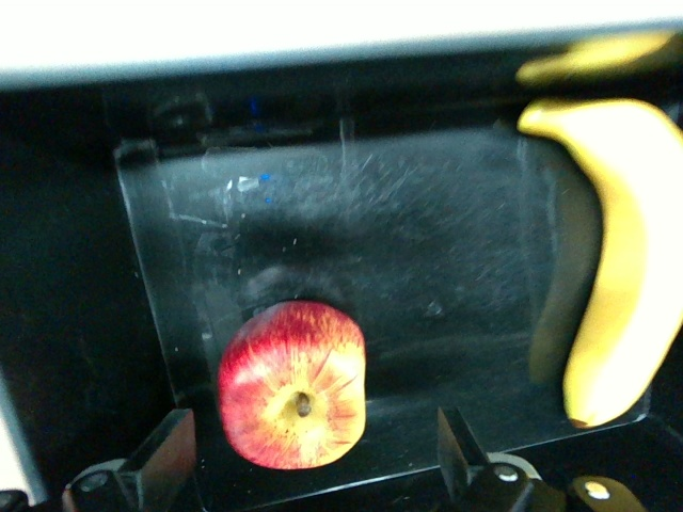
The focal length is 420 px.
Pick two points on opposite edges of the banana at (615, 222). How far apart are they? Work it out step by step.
Actual span ≈ 16.6 cm
Opposite edges: (595, 101), (644, 392)
Span in the image = sqrt((644 - 595)^2 + (392 - 101)^2) = 295 px
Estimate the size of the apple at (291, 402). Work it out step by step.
Actual span ≈ 7.4 cm
Opposite edges: (290, 302), (292, 468)
Span in the image = sqrt((292 - 290)^2 + (468 - 302)^2) = 166 px
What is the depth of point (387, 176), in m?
0.218
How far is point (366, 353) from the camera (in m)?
0.241
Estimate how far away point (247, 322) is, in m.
0.203
